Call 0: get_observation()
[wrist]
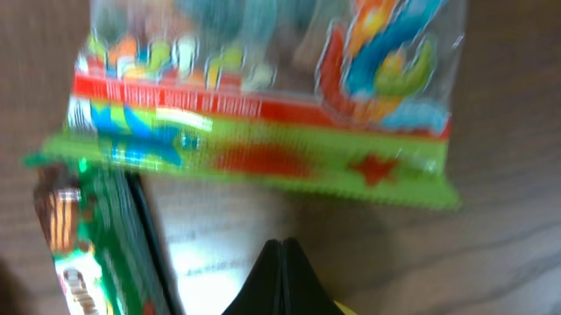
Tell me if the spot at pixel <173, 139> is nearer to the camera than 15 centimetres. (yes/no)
yes
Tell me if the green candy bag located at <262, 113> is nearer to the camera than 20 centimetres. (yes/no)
yes
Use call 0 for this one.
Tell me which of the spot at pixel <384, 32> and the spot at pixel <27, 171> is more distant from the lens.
spot at pixel <27, 171>
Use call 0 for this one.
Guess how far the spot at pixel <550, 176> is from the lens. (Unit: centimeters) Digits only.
12
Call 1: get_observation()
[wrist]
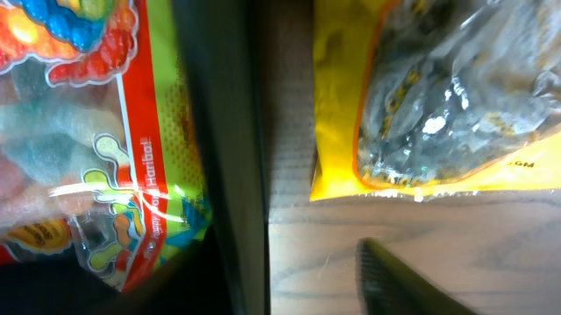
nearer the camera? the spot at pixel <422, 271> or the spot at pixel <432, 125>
spot at pixel <432, 125>
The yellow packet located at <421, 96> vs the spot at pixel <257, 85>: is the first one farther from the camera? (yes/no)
no
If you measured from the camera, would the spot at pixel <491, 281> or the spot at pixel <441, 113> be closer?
spot at pixel <441, 113>
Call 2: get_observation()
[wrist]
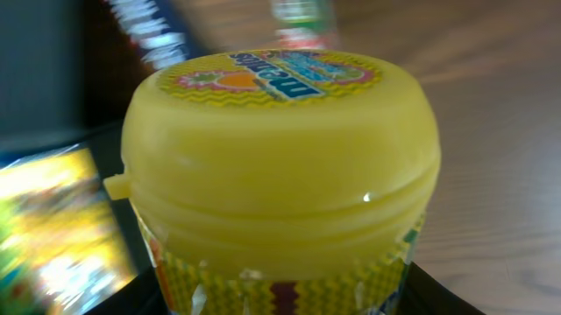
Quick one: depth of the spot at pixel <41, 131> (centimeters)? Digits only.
16
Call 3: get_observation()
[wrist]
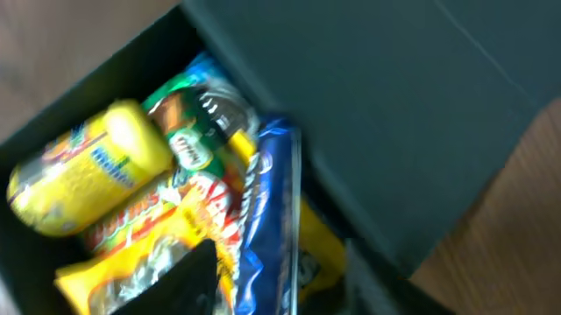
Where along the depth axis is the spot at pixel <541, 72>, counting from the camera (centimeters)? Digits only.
22
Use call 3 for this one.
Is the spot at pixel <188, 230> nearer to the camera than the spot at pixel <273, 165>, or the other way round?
spot at pixel <273, 165>
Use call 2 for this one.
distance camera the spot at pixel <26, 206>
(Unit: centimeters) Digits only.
21
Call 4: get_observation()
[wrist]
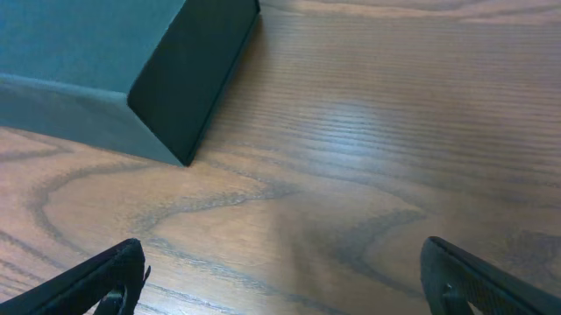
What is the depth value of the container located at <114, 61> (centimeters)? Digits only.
16
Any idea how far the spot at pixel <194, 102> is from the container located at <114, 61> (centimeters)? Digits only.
6
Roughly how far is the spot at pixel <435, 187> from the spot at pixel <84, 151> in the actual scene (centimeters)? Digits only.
27
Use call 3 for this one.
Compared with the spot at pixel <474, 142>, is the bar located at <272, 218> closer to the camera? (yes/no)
yes
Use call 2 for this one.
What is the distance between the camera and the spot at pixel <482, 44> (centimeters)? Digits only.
20
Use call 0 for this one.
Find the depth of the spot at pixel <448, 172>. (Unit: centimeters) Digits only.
12
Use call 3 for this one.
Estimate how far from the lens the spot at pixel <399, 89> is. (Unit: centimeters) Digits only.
19
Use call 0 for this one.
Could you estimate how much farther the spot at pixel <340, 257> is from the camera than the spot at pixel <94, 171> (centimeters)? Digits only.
2
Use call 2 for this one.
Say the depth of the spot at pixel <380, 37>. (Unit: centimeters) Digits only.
20
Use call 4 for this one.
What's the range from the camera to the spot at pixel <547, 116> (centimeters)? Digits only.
19
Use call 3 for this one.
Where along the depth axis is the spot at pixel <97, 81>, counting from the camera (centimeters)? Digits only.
18
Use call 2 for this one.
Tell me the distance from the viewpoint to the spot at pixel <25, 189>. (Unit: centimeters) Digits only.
21
